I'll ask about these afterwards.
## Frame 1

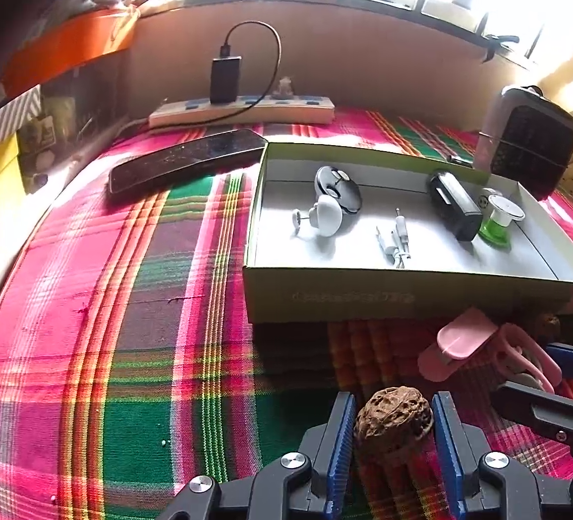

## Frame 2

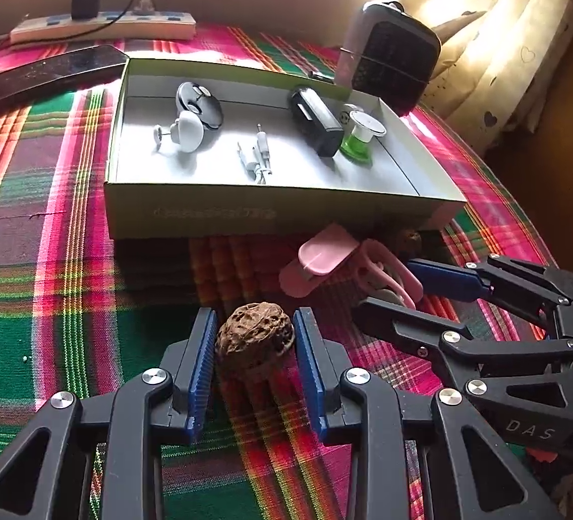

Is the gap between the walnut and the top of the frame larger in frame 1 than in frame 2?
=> Yes.
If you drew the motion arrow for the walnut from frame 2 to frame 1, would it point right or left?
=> Right.
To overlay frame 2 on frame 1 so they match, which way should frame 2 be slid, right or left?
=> Right.
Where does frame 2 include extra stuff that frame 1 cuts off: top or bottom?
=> Bottom.
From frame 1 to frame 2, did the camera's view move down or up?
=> Down.
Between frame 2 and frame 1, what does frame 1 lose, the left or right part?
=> Right.
